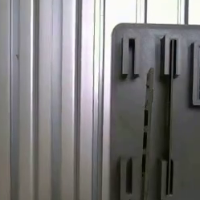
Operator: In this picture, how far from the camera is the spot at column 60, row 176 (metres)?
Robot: 0.301
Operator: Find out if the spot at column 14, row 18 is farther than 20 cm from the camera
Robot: Yep
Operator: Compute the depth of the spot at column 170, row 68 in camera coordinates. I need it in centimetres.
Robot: 27.4
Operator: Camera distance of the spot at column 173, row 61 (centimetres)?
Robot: 27.7
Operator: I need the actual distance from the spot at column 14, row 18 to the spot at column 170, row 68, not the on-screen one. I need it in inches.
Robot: 6.1
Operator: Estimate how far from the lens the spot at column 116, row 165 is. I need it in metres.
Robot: 0.297
